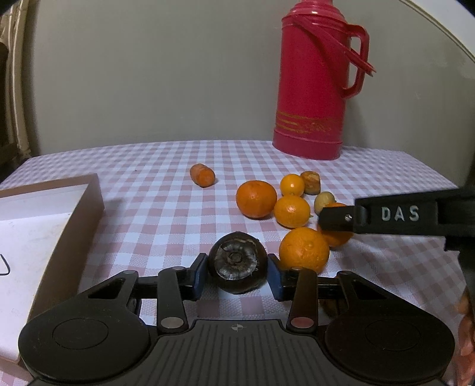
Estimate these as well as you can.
To drag the brown-sided box located at x=48, y=221 toward the middle of the image, which side of it do you hold, left or right?
right

Would shoving the brown-sided box located at x=48, y=221 rightward bring it closer to the middle of the picture?
yes

